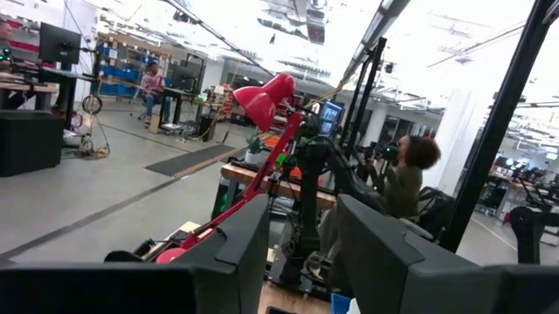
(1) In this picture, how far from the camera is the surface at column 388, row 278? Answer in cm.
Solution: Depth: 6.5 cm.
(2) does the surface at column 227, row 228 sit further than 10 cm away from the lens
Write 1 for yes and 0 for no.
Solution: 0
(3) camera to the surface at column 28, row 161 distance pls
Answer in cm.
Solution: Looks like 285.2 cm.
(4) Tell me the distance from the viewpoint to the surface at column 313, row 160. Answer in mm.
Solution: About 773 mm.
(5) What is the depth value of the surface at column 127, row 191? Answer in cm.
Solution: Around 302.3 cm.
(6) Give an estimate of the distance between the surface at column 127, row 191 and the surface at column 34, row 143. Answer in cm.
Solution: Somewhere around 102.4 cm.
